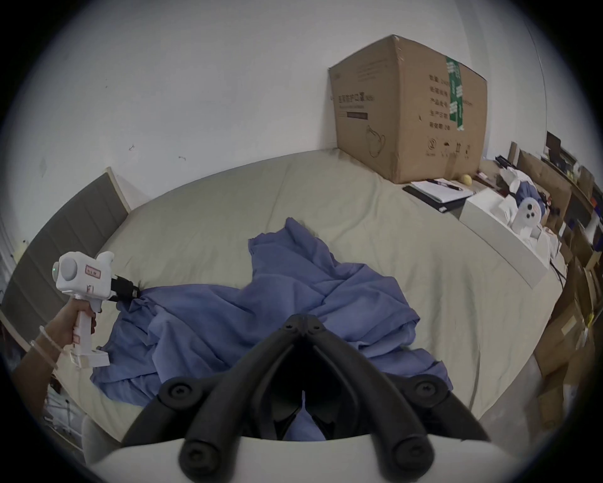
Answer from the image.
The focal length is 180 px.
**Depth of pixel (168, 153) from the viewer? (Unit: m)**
0.797

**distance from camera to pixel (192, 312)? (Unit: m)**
0.231

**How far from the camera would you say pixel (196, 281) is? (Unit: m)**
0.311

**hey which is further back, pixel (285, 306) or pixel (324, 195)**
pixel (324, 195)

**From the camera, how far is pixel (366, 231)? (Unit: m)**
0.356

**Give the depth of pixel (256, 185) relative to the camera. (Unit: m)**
0.640

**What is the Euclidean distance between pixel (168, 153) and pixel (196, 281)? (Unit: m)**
0.980

